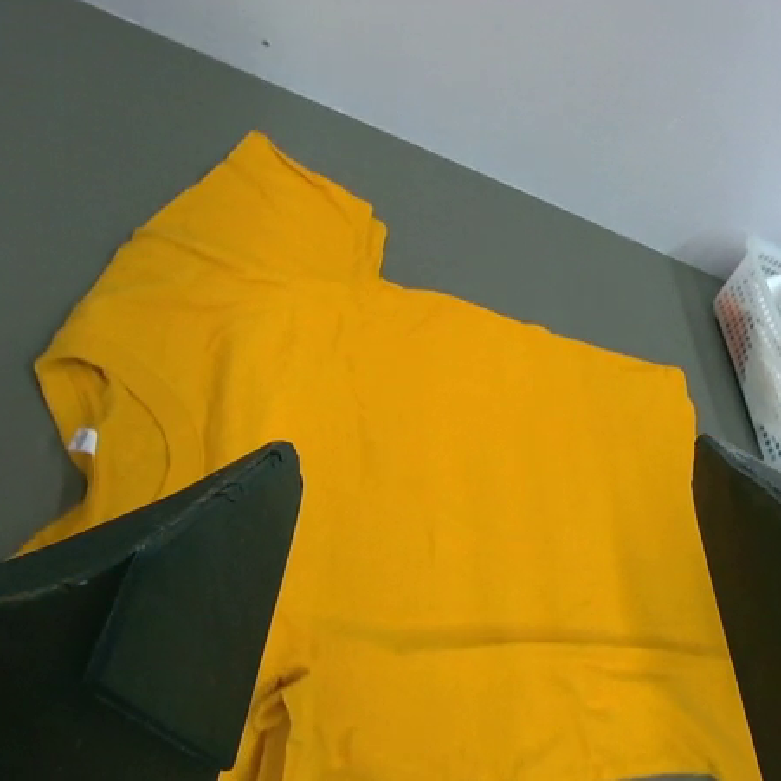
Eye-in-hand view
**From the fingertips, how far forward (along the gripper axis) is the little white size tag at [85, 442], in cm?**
13.5 cm more.

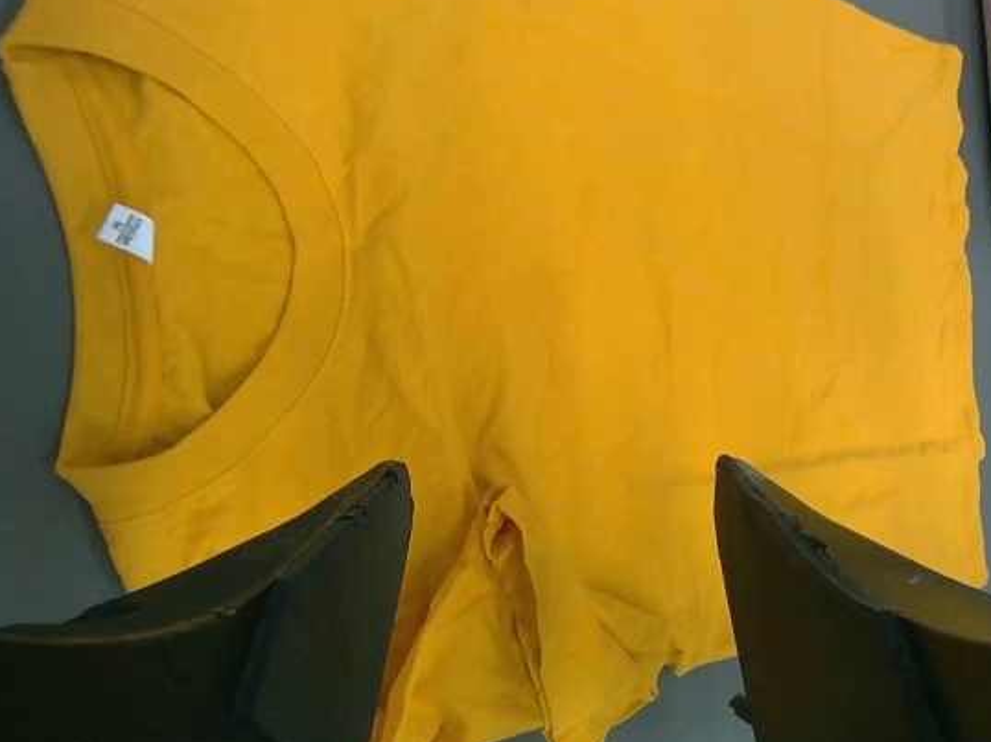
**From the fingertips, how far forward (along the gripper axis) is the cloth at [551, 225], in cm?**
20.9 cm more.

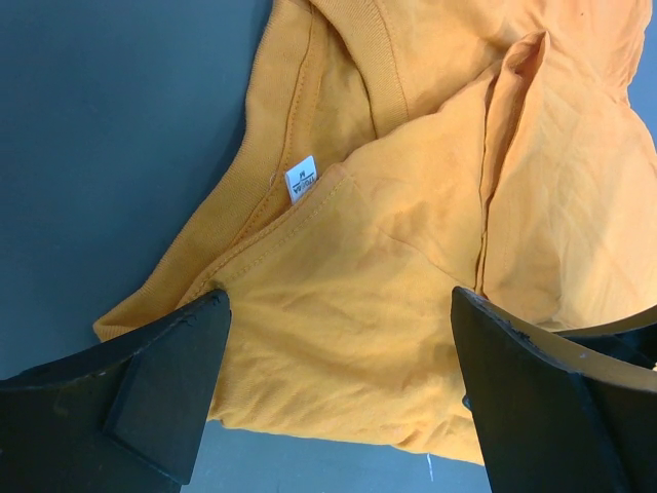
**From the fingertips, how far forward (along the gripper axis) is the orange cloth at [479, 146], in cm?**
9.4 cm more.

